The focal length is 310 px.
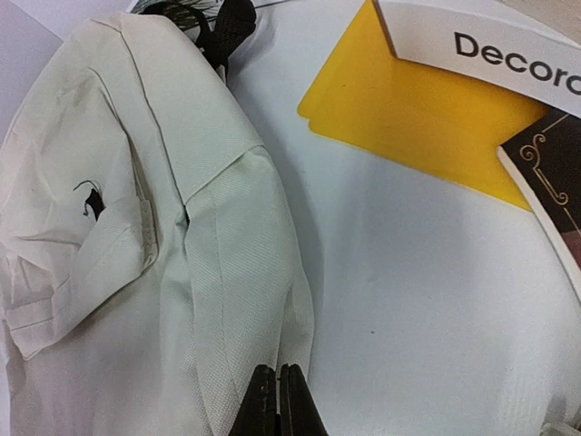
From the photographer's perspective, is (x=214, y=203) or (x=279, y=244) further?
(x=214, y=203)

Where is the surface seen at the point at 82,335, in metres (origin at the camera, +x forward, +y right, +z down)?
(0.183, -0.146, 0.085)

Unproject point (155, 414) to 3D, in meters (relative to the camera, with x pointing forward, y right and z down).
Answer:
(0.140, -0.071, 0.109)

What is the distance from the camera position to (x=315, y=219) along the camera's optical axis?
0.510 feet

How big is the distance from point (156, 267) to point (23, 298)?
173 mm

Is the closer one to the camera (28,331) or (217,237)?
(217,237)

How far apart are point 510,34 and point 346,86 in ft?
0.32

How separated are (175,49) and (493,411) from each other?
25.9 cm

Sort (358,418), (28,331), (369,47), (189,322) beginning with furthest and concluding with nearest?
(28,331)
(369,47)
(189,322)
(358,418)

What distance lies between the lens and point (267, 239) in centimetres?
13.8

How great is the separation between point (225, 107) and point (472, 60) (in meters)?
0.13

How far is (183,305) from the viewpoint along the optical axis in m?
0.15

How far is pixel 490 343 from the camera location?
10.6cm

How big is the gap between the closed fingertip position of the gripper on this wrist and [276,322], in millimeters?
31

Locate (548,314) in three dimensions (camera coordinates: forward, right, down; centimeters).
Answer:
(9.8, 11.6, 4.2)

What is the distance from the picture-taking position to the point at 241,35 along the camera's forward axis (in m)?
0.19

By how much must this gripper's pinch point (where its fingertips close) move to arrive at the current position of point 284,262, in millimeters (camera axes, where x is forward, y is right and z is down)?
(40, -2, -32)

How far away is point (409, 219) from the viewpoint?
13.7cm

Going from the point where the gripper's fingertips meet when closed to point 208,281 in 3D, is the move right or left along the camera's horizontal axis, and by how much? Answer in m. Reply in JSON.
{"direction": "left", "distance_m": 0.037}

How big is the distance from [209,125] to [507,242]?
0.528 feet

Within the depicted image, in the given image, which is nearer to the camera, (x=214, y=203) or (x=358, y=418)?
(x=358, y=418)

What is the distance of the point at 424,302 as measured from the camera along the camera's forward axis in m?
0.12

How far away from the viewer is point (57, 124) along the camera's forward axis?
0.669ft

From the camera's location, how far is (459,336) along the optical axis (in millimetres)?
113

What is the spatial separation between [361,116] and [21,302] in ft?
1.04

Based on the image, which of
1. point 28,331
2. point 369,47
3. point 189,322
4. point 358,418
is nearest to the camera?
point 358,418

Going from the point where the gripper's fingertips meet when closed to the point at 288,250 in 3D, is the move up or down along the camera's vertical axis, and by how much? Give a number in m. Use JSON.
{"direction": "up", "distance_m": 0.037}
